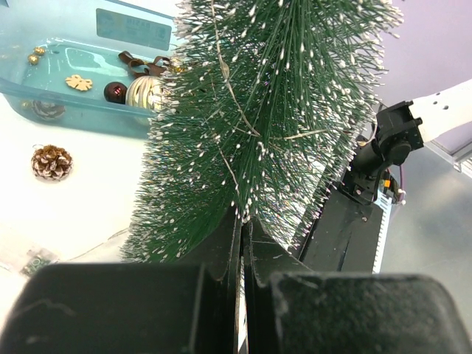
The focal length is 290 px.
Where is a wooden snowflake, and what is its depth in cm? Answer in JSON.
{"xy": [77, 82], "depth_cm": 45.3}
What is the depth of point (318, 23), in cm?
11.6
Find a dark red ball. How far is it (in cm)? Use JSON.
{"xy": [114, 91], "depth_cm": 43.7}
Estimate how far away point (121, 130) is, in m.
0.415
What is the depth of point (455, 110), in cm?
45.1
